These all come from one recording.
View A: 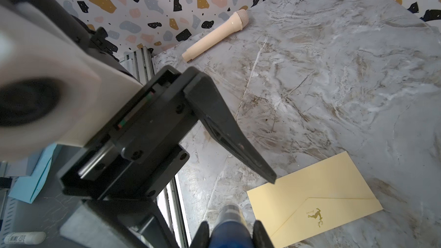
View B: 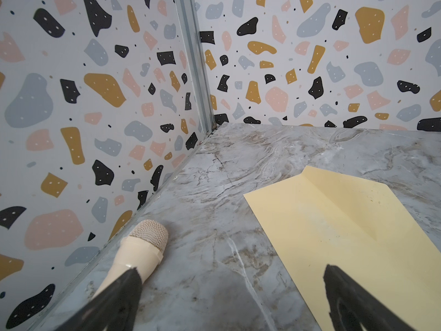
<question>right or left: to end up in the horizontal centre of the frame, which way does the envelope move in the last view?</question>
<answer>left</answer>
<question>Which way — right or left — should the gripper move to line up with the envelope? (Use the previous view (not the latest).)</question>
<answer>right</answer>
